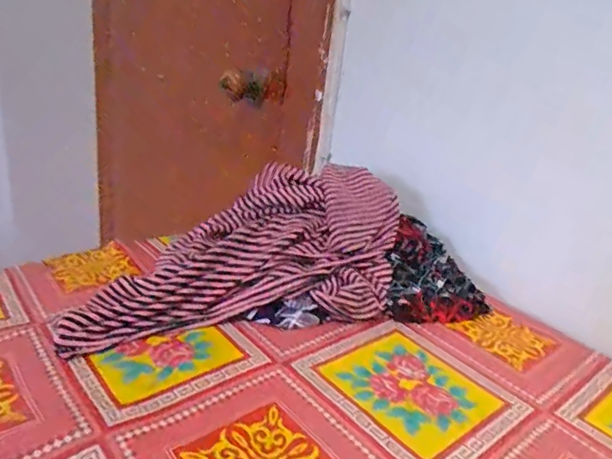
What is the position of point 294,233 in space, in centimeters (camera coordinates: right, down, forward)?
(-1.2, 0.4, 51.2)

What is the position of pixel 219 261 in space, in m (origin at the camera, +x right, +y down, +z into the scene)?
(-0.083, 0.031, 0.476)

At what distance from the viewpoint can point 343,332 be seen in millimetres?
472

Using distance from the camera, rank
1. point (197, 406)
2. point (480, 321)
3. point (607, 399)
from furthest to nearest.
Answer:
1. point (480, 321)
2. point (607, 399)
3. point (197, 406)

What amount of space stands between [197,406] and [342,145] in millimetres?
498

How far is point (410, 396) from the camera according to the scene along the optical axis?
40.7 centimetres

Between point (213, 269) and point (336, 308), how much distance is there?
123 mm

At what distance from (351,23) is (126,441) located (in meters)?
0.584

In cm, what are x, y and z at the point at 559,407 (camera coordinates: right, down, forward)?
(20.9, 14.7, 41.6)

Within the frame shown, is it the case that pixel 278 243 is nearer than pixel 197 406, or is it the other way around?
pixel 197 406

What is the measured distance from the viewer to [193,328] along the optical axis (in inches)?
17.76

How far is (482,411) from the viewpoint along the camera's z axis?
0.400m

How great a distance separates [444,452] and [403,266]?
220 millimetres

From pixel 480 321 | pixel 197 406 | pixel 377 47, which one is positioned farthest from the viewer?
pixel 377 47

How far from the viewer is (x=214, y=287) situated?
46.8 cm

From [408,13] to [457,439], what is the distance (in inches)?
22.57

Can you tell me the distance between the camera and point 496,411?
0.403 metres

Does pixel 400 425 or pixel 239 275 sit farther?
pixel 239 275

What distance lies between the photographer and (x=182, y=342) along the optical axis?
43.5 cm

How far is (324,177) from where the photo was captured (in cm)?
57.1

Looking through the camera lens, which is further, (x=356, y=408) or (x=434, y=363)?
(x=434, y=363)

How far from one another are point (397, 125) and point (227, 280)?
43.5cm

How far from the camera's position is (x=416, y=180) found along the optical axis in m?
0.822
